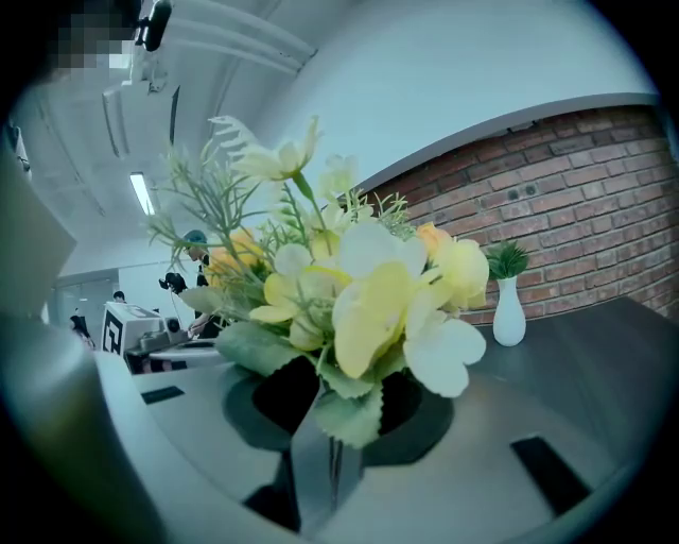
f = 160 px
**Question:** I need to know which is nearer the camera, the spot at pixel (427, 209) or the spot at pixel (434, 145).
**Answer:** the spot at pixel (434, 145)

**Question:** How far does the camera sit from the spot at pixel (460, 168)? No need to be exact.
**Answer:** 47 centimetres

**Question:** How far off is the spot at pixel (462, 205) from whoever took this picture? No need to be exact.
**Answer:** 49 centimetres

